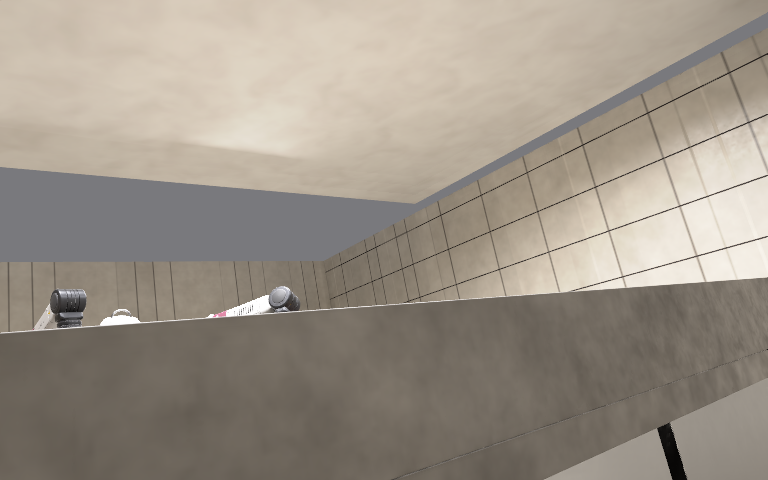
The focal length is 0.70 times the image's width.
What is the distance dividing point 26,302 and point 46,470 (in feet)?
21.839

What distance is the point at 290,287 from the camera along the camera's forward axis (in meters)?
8.131

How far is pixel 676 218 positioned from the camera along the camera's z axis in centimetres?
459.0

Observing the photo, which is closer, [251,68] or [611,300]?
[611,300]

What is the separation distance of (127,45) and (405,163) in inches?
114.42

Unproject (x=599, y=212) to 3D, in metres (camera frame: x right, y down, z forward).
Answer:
(2.032, -0.259, 5.118)

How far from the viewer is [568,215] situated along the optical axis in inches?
211.22

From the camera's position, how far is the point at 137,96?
3469mm

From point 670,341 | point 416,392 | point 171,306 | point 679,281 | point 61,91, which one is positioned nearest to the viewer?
point 416,392

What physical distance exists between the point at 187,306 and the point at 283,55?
4.662 m

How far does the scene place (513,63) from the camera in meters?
3.934

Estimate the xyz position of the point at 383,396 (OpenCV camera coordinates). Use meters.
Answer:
(-0.001, 0.194, 0.674)

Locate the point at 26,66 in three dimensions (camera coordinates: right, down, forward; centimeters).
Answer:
(-198.0, -96.1, 300.6)

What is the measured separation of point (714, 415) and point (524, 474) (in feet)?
3.134

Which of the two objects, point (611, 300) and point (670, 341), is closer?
point (611, 300)

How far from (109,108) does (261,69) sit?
1.043 m

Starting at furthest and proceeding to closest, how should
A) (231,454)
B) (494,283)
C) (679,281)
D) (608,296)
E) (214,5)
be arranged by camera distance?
(494,283) > (679,281) > (214,5) > (608,296) > (231,454)

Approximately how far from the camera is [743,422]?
1547mm

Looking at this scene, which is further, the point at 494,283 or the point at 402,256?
the point at 402,256

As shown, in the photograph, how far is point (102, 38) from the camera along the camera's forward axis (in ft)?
9.532

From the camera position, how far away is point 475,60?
380.1 centimetres

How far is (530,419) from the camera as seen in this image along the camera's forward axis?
83.2cm

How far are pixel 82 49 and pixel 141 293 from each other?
14.421ft
